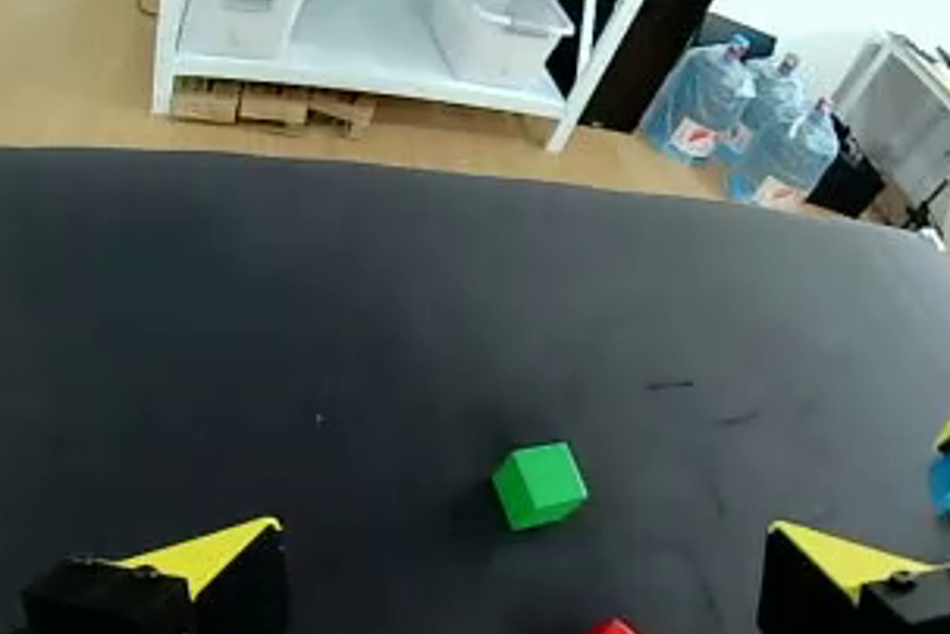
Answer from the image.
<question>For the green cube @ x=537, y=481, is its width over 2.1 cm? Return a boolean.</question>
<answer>true</answer>
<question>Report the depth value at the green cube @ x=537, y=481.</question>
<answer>29.4 cm</answer>
